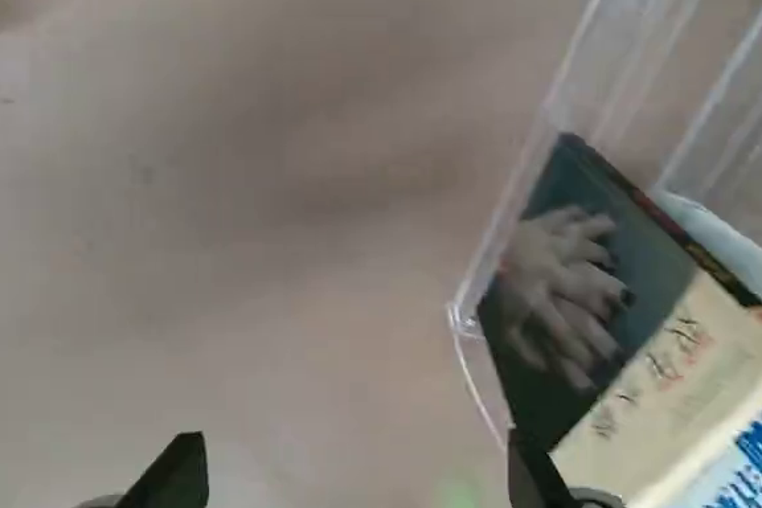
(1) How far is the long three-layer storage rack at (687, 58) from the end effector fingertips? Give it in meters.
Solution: 0.316 m
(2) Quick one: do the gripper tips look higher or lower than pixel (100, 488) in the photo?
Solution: higher
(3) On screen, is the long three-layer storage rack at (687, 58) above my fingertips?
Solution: yes
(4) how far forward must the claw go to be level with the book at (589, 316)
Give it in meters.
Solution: 0.142 m
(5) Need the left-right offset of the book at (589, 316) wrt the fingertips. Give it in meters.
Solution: right 0.123 m
